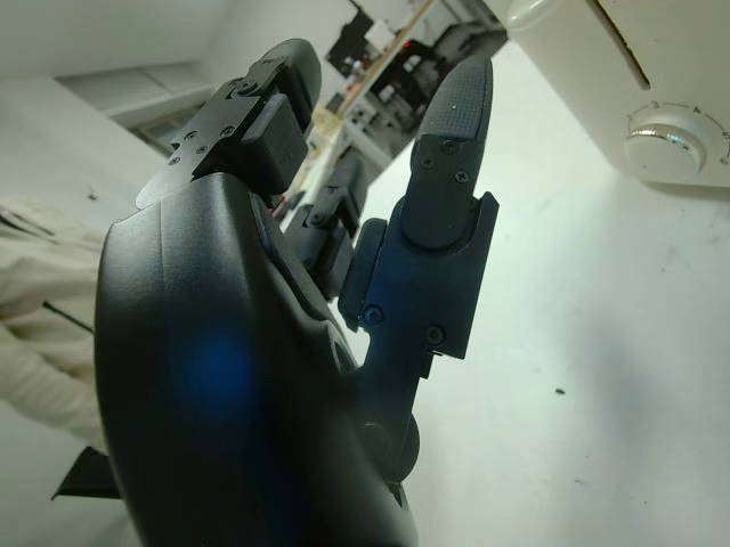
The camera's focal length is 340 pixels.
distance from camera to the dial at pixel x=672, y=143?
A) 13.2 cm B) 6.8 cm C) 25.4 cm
A
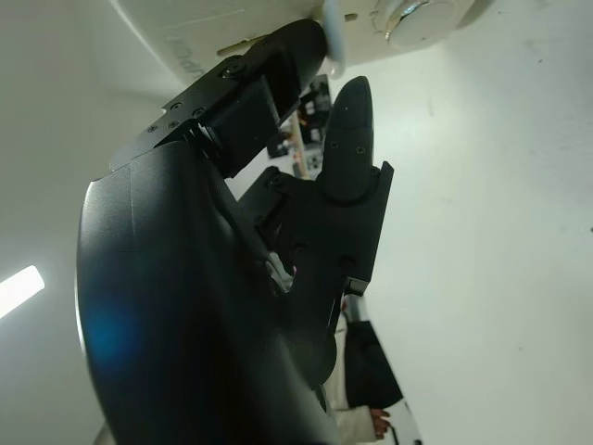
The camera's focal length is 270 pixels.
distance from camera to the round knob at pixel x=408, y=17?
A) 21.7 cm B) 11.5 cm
B
